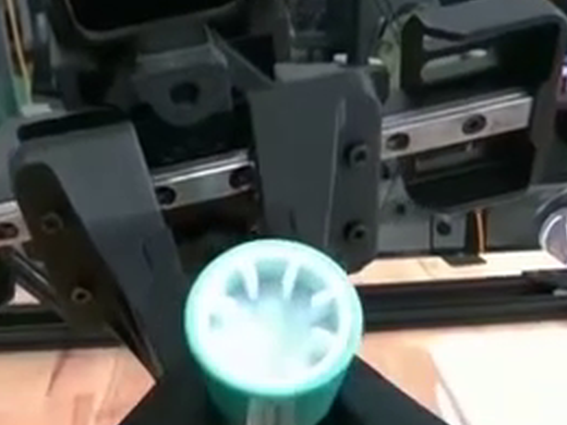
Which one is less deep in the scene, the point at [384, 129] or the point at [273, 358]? The point at [273, 358].
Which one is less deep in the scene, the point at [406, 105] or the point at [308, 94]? The point at [308, 94].
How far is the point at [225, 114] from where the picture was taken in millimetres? About 177 millimetres.
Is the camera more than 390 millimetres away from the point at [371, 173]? No.
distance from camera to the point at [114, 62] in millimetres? About 173 millimetres.
